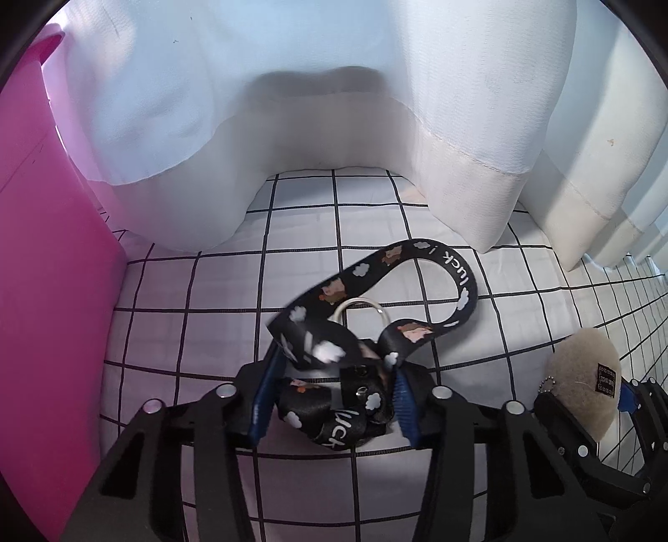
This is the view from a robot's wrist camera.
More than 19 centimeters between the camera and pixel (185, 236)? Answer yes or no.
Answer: no
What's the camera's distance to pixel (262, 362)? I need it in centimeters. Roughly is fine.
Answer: ~10 centimeters
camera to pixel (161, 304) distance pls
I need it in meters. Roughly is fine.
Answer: ~0.14 meters
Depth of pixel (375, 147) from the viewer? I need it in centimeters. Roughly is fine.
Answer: ~19 centimeters
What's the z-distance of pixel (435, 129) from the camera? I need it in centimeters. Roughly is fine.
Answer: ~11 centimeters
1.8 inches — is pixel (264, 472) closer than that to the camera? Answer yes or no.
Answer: no
